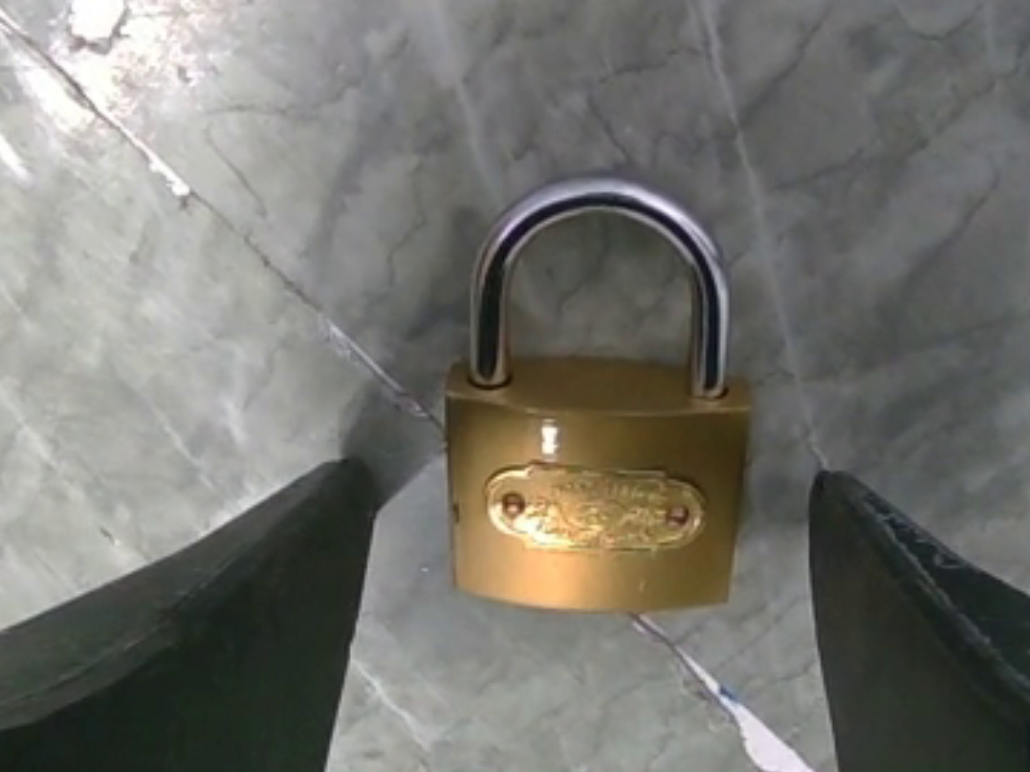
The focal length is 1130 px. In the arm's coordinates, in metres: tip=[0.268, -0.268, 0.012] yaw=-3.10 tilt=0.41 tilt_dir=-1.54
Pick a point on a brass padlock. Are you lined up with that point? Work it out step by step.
Brass padlock: pixel (595, 495)
Going straight down, the gripper lands at: (588, 490)
Gap right in the image ≈ 0.001 m
Gap up in the image ≈ 0.006 m
Image right, in the arm's axes = (cos(yaw), sin(yaw)) = (cos(-3.10), sin(-3.10)) = (-0.999, -0.042)
Image up, in the arm's axes = (-sin(yaw), cos(yaw)) = (0.042, -0.999)
Move = gap right × image right + gap up × image up = 0.001 × (-0.999, -0.042) + 0.006 × (0.042, -0.999) = (-0.001, -0.006) m
Goal = tip + move = (0.268, -0.268) + (-0.001, -0.006) = (0.267, -0.274) m
Length of the move = √((-0.001)² + (-0.006)²) = 0.006 m
Lined up (within 0.02 m)? 0.006 < 0.02, so yes
